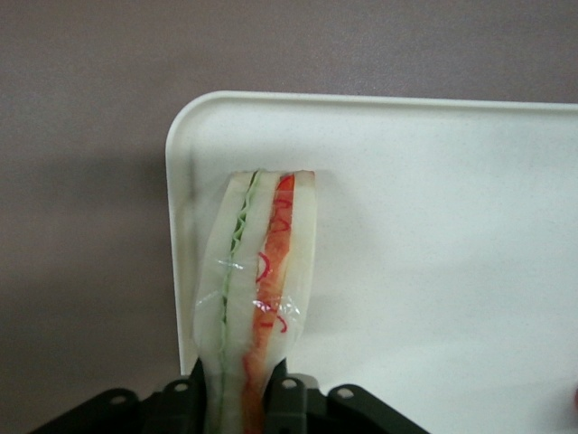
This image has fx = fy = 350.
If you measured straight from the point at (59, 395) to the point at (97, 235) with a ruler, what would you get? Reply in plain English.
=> Approximately 12.2 cm.
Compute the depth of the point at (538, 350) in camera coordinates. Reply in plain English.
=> Roughly 23.6 cm.
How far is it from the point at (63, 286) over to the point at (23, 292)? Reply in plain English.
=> Best guess: 2.6 cm.
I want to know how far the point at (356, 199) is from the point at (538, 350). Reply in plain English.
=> approx 16.6 cm
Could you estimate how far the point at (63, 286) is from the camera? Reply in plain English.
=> 22.1 cm.
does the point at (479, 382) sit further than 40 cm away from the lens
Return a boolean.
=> false
